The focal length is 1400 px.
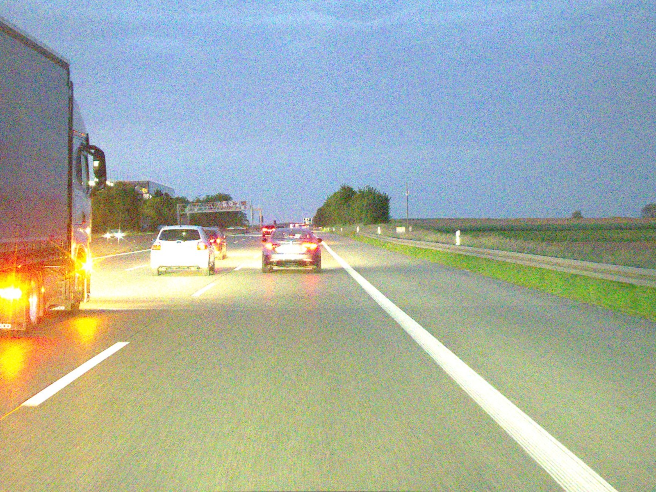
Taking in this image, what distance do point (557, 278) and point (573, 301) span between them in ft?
19.1

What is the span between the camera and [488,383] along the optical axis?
1343 cm

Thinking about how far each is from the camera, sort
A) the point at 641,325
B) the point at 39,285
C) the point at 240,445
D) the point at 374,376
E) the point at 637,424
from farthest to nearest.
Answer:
the point at 641,325
the point at 39,285
the point at 374,376
the point at 637,424
the point at 240,445

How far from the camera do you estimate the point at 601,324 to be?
2133 cm

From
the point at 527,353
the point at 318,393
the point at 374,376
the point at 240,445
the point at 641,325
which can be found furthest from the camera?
the point at 641,325

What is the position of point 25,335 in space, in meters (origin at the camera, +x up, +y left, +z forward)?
(-1.14, 3.90, 18.05)

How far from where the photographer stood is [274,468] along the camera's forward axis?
8760mm

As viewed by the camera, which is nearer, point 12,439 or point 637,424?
point 12,439

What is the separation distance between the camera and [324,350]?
55.7 ft

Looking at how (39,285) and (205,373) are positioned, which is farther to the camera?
(39,285)

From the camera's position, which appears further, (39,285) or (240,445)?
(39,285)

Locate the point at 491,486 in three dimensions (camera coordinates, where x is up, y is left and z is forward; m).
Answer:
(-1.40, -0.95, 8.22)

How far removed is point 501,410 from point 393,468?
9.65 feet

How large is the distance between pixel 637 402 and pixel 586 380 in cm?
169

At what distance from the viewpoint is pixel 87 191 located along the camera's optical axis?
2253 cm

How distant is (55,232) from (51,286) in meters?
0.96

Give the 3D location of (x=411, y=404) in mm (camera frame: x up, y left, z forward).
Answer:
(-1330, -709, 11869)

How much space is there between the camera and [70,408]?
450 inches

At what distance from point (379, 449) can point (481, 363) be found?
6.07 meters

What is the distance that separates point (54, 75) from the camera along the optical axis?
63.8 feet

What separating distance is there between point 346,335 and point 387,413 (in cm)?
785

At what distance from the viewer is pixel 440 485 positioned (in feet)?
27.1

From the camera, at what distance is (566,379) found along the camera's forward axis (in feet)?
45.4
